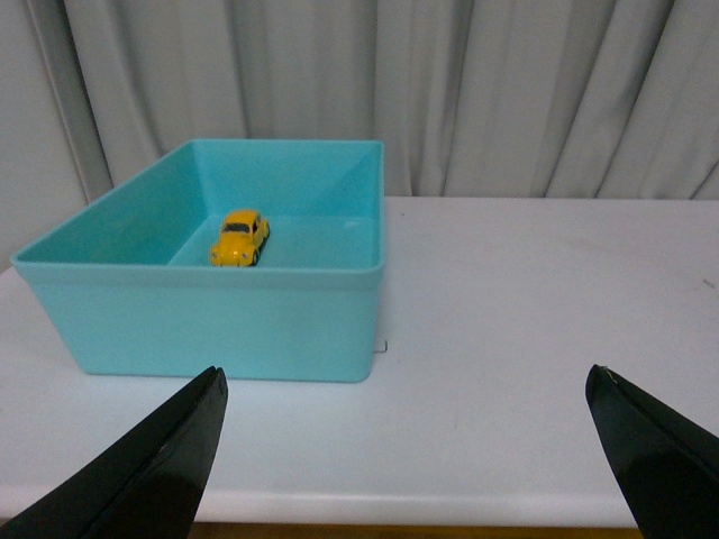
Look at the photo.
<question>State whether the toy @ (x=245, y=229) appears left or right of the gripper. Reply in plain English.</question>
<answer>To reach the toy @ (x=245, y=229), the hand has to go left.</answer>
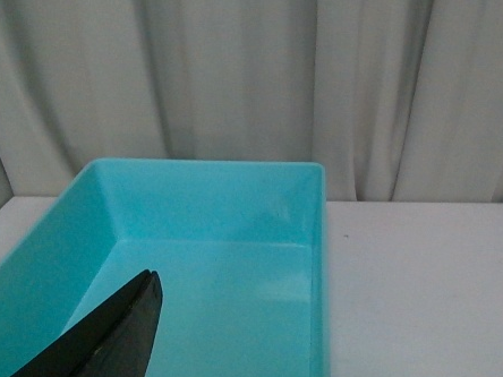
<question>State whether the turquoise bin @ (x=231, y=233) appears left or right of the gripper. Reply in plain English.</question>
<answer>To reach the turquoise bin @ (x=231, y=233), the hand has to go left.</answer>
